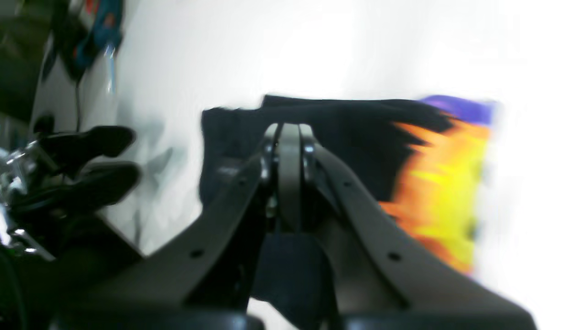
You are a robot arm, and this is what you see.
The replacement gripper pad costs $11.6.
Which is farther away in this picture, the T-shirt at pixel [348, 123] or the surface at [472, 151]? Format: JSON
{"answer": "T-shirt at pixel [348, 123]"}

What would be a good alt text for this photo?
A black gripper over dark fabric with bright orange, yellow and purple areas on a white surface.

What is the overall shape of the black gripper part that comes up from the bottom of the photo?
Like a wedge, narrowing towards the top

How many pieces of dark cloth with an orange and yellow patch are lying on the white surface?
Just one

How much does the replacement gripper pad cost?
The replacement gripper pad costs $11.6.

How far back from the lens is the surface at [411, 88]? Measure in centimetres. No need to be exact. Format: JSON
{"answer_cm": 20}

Pick the farther one: the surface at [349, 23] or the surface at [294, 34]. Format: JSON
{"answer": "surface at [294, 34]"}

